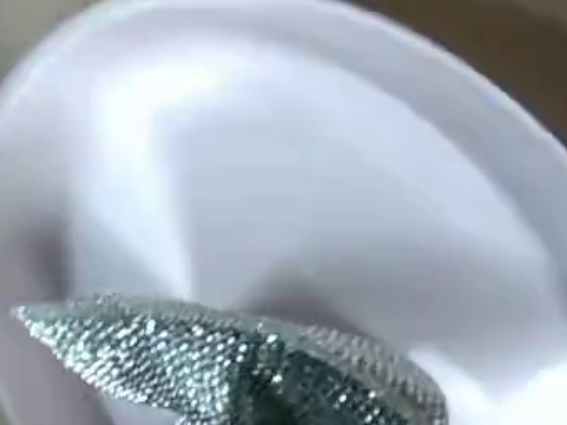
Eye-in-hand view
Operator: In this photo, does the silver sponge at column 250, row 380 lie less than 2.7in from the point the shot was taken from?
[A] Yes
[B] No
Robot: B
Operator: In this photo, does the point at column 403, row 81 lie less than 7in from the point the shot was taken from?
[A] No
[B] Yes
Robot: B
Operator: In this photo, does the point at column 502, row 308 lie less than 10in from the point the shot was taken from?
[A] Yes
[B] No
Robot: A
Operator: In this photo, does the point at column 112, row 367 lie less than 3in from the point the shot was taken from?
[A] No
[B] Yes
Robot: A
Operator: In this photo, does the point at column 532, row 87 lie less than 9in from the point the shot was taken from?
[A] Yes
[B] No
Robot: A
